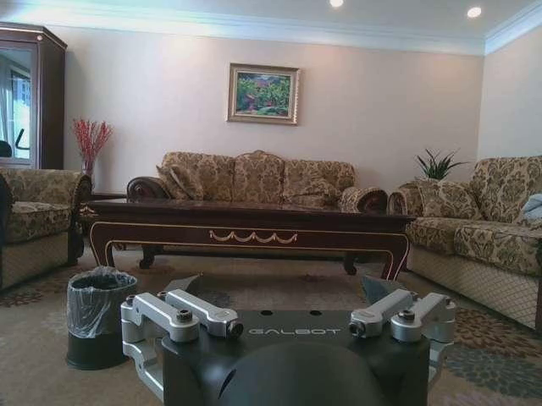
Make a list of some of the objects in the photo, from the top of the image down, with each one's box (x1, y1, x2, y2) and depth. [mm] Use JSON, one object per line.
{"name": "dark wooden cabinet", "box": [0, 23, 66, 169], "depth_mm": 3189}
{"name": "framed painting", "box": [227, 63, 300, 125], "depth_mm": 3726}
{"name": "red branch decoration", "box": [72, 119, 113, 173], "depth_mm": 3547}
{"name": "green potted plant", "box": [417, 149, 467, 180], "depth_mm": 3658}
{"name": "floral cushion", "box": [233, 151, 285, 203], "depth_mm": 3479}
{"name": "floral cushion", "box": [162, 151, 235, 201], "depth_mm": 3427}
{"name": "floral patterned sofa", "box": [127, 151, 387, 268], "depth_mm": 3478}
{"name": "floral patterned sofa", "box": [389, 156, 542, 332], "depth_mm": 1791}
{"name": "floral cushion", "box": [471, 156, 542, 223], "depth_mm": 2409}
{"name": "floral cushion", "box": [284, 160, 355, 200], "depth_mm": 3502}
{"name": "floral cushion", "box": [169, 165, 204, 200], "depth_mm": 2969}
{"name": "floral patterned sofa", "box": [0, 168, 91, 289], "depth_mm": 1853}
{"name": "floral cushion", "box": [0, 168, 88, 208], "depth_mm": 2222}
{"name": "floral cushion", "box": [418, 181, 483, 220], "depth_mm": 2456}
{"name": "dark wooden coffee table", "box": [80, 199, 414, 280], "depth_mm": 1685}
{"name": "floral cushion", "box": [5, 201, 71, 244], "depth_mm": 1734}
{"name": "floral cushion", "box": [406, 217, 476, 255], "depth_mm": 2114}
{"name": "floral cushion", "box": [455, 222, 542, 276], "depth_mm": 1530}
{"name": "black trash bin", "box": [66, 266, 137, 370], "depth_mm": 1056}

